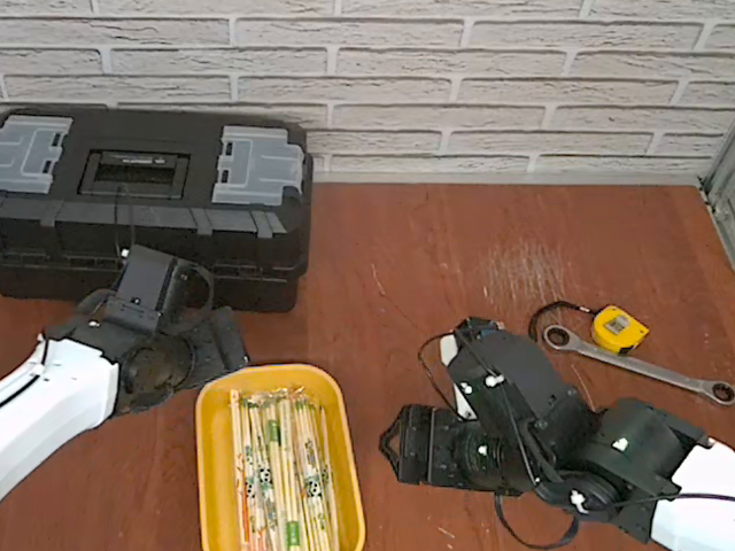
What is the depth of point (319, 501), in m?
0.888
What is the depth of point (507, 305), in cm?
109.2
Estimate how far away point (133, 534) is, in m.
0.898
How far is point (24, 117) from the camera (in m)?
1.051
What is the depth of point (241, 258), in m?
0.979
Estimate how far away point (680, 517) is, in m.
0.511
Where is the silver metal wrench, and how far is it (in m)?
(559, 336), 1.053 m
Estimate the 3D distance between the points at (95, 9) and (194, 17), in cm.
12.6
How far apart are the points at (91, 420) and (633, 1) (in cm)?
85.2
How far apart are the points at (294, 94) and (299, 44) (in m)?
0.080
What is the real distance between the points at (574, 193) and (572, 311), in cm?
21.8
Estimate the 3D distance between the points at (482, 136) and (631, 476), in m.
0.759
